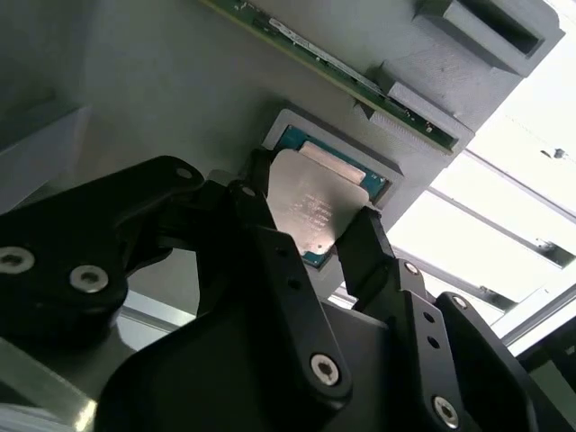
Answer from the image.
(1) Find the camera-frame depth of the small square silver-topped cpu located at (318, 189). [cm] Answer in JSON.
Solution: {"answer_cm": 14.2}
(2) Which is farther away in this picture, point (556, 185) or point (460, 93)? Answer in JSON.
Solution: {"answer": "point (556, 185)"}
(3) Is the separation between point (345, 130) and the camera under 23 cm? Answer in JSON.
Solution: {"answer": true}
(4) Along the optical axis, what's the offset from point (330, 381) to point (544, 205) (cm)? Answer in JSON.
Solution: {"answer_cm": 11.1}
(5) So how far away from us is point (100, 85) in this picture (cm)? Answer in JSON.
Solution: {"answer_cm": 13.9}
